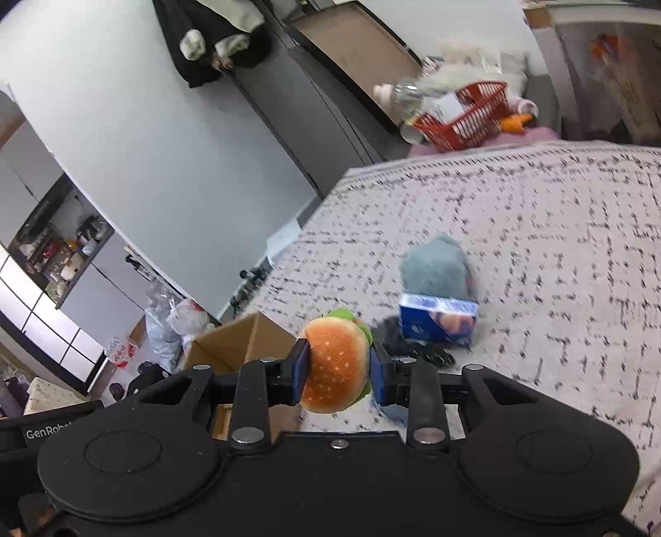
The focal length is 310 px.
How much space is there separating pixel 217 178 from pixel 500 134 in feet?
4.173

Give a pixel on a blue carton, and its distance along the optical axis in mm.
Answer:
[438,318], 261 mm

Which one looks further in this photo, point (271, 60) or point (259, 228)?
point (259, 228)

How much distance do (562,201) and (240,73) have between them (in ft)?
5.059

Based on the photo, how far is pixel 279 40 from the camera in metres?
1.004

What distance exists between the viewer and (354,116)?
71.1 cm

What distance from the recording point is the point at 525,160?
0.393 m

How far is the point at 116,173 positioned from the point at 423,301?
4.499 ft

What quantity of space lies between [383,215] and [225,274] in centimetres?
115.4

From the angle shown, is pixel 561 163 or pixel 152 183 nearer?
pixel 561 163

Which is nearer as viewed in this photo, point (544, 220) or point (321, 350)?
point (321, 350)

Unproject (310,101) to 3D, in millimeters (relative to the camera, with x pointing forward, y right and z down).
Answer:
(1237, -131, -767)

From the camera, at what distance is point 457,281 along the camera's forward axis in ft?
0.904

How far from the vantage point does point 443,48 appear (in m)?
0.730

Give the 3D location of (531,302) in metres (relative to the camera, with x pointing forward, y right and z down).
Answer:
(0.261, 0.189, 0.030)

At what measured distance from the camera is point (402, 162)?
598mm

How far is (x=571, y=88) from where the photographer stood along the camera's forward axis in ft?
1.239

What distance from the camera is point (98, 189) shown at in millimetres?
989
